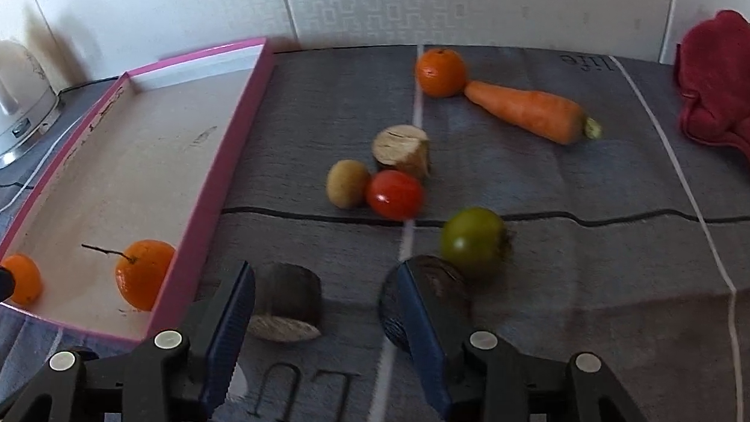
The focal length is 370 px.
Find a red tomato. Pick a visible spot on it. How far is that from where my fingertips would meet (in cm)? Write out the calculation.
Where the fingertips would meet: pixel (328, 272), depth ≈ 12.9 cm
Red tomato: pixel (394, 194), depth ≈ 18.6 cm
Ahead = object depth - fingertip depth = 18.6 - 12.9 = 5.7 cm
Right of the fingertips ≈ 3.4 cm
Down from the fingertips ≈ -2.4 cm
Straight-line distance = √(ahead² + right² + down²) = √(5.7² + 3.4² + (-2.4)²) = 7.1 cm
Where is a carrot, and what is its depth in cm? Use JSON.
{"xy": [555, 117], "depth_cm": 19.7}
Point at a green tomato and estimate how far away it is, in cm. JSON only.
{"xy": [475, 237], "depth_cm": 14.7}
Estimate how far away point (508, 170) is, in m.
0.200
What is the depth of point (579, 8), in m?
0.255
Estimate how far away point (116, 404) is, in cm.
6.0
